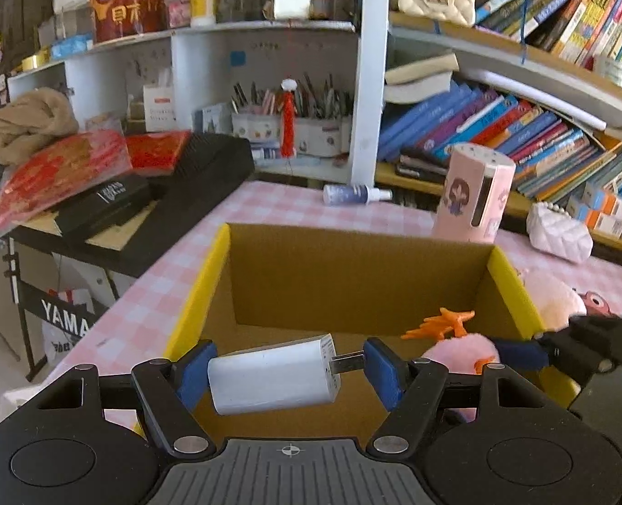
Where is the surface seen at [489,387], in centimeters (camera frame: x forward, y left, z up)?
(7.8, -4.9, -3.6)

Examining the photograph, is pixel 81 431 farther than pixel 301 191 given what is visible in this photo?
No

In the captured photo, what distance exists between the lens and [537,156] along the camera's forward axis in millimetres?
540

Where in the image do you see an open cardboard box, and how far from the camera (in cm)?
(355, 285), 30.5 cm

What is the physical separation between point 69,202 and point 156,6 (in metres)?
0.502

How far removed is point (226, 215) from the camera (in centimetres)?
52.5

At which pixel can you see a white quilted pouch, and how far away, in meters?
(558, 232), 0.457 meters

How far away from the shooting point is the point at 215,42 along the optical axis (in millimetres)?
708

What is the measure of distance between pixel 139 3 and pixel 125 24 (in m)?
0.058

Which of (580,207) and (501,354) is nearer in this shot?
(501,354)

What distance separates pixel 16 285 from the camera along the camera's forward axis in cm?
85.6

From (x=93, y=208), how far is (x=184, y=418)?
47.5 cm

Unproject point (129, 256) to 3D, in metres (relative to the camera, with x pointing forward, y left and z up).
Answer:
(0.413, 0.244, -0.005)

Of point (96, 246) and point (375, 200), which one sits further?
point (375, 200)

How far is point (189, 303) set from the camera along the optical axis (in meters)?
0.192

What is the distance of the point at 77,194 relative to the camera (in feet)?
1.582

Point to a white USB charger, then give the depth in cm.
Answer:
[272,377], 12.1 cm

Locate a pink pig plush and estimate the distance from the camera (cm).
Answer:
(566, 299), 28.7 cm

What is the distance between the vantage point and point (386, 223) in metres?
0.524

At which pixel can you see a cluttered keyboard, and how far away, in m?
(125, 234), 0.442 m

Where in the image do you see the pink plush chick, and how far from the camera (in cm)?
(460, 349), 16.1 cm

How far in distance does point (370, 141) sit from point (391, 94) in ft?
0.311

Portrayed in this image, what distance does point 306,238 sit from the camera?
0.280 meters
